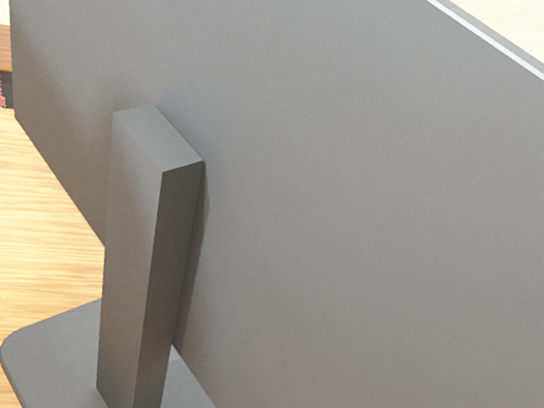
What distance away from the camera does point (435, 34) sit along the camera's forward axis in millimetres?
237

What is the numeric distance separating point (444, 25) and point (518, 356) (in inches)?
4.53

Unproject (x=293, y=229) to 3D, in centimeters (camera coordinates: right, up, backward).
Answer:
(1.0, -1.2, -33.6)

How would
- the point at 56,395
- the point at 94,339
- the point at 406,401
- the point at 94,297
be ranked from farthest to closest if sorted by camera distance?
the point at 94,297, the point at 94,339, the point at 56,395, the point at 406,401

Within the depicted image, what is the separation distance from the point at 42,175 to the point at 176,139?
1.353ft

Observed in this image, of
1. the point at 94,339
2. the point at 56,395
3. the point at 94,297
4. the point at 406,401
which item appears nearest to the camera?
the point at 406,401

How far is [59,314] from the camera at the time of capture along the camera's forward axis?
61.9 centimetres

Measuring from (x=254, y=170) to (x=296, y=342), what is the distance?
90 mm

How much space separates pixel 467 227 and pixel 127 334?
0.963 ft

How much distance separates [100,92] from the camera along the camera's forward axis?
470 millimetres

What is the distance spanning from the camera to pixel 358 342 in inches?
12.58

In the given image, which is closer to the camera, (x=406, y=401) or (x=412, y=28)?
(x=412, y=28)

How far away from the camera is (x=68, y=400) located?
0.561 m

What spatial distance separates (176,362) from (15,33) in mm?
299

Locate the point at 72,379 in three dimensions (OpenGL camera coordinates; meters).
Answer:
(-0.160, -0.141, -0.575)

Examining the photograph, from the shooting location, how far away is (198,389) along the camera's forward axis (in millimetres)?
591

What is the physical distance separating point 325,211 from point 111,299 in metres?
0.227

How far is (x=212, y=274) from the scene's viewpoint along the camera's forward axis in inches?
16.30

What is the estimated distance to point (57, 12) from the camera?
0.491 metres

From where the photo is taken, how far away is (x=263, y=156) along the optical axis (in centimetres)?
33.8

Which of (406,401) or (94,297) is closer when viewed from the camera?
(406,401)

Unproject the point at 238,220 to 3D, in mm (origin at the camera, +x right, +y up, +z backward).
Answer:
(-17, -9, -374)

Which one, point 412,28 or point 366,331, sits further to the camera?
point 366,331
